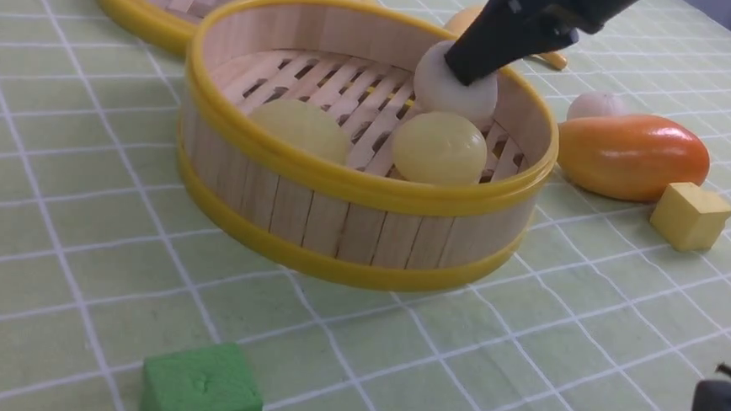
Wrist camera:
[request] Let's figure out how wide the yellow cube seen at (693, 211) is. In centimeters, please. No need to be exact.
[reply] 5cm
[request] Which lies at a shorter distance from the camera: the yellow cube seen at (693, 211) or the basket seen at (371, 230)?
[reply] the basket
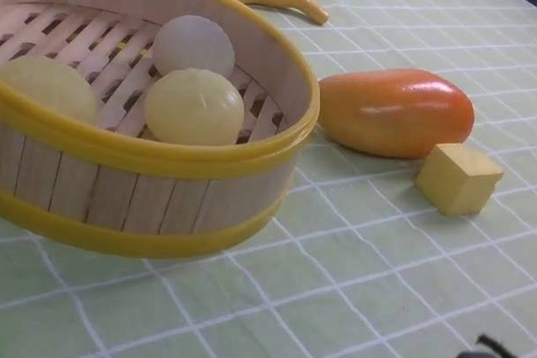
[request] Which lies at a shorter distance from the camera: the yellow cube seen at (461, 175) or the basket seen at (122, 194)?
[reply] the basket
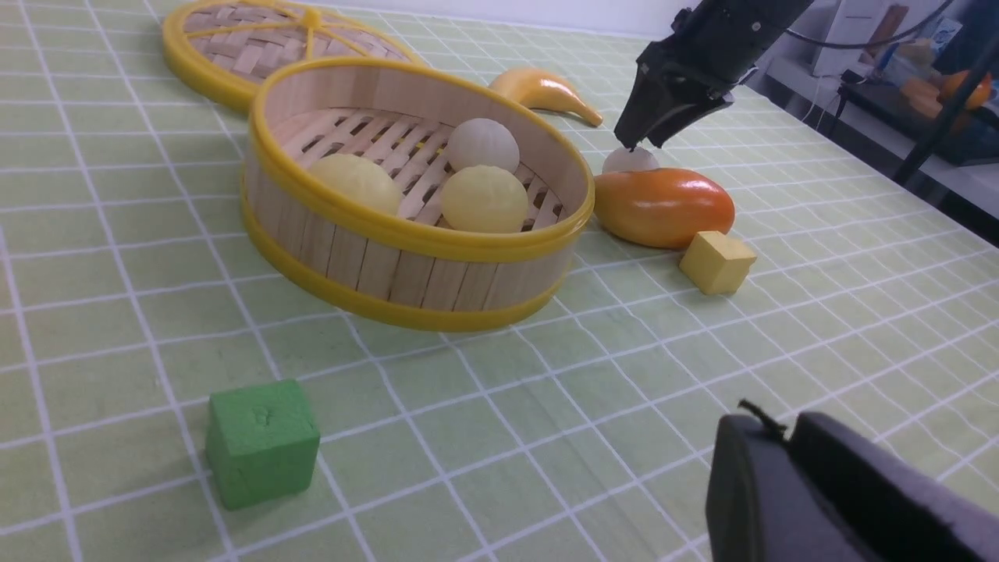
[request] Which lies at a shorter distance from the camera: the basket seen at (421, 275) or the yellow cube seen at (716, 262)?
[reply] the basket
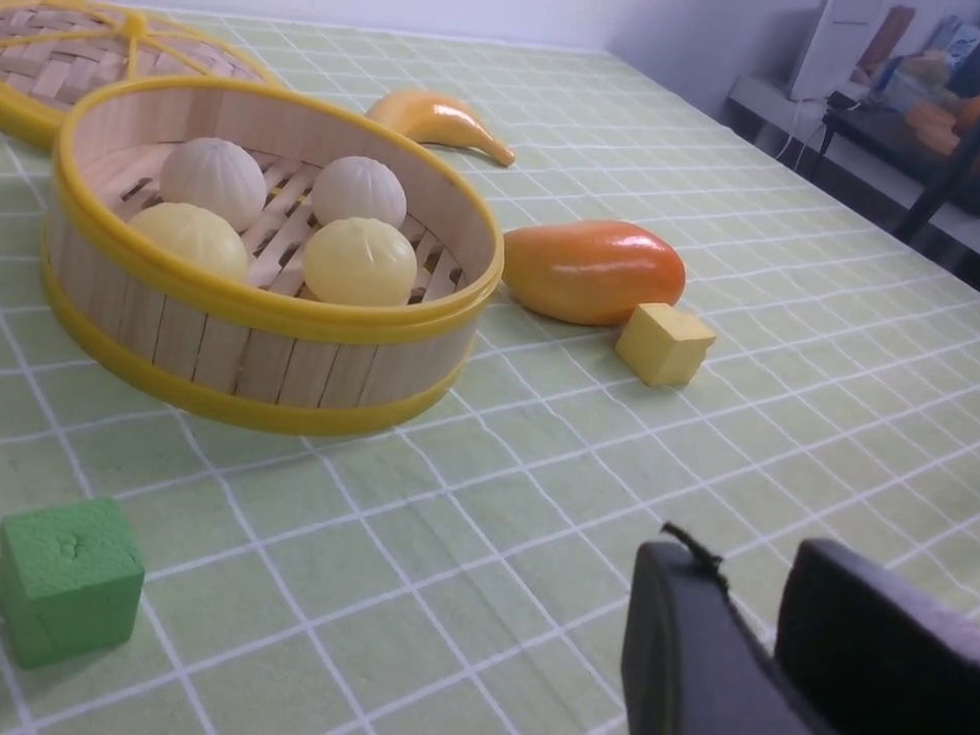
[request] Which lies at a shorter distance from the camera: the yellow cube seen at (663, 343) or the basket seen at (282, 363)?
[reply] the basket
